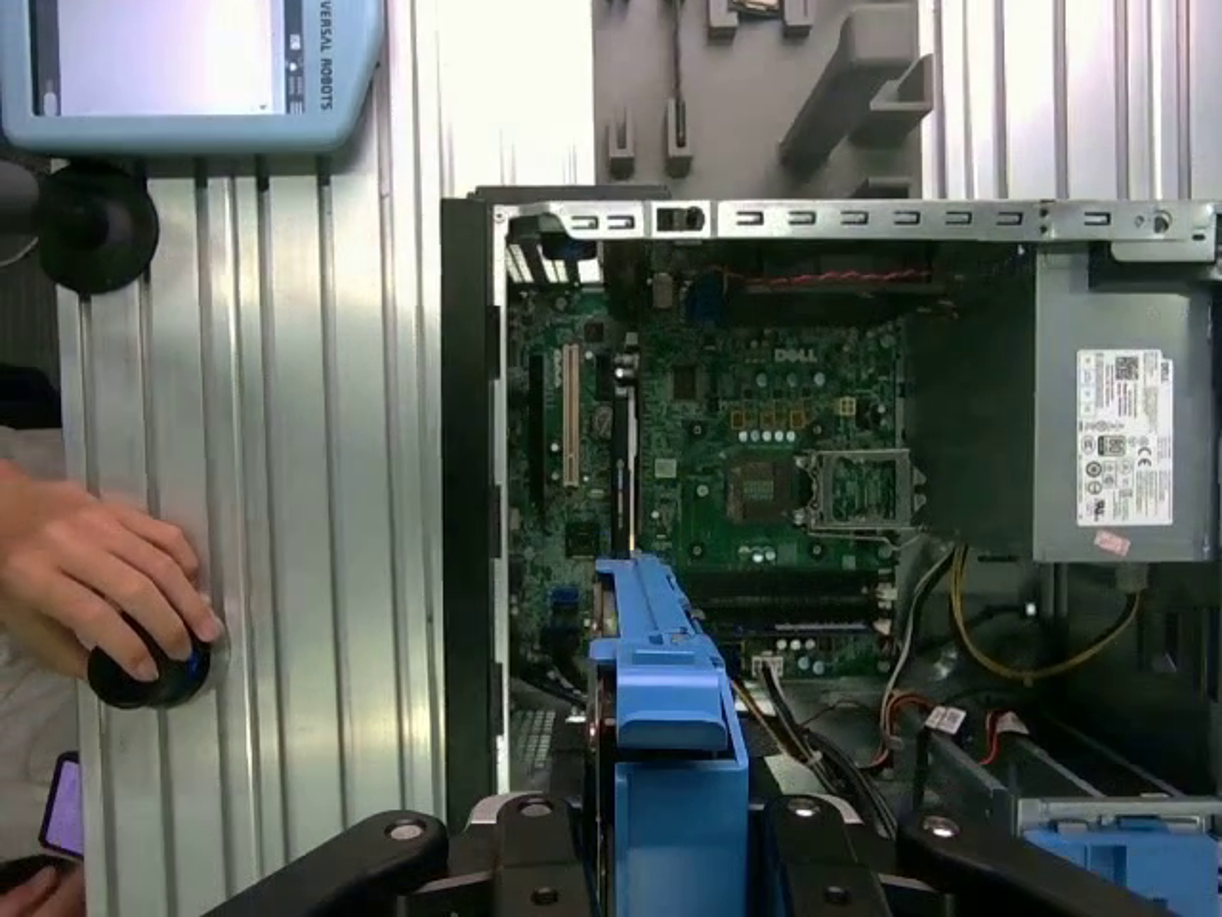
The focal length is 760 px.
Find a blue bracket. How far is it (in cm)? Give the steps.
Location: (680, 768)
Endpoints: (616, 743), (740, 730)
Apparent size = sqrt((740 - 616)**2 + (743 - 730)**2) = 125 px
Actual size ~ 2.2 cm
Distance from the camera = focal length * actual size / apparent size = 760 * 2.2 / 125 = 13.4 cm
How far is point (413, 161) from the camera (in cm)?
48.8
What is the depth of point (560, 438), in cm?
46.7
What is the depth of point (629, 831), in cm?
12.1
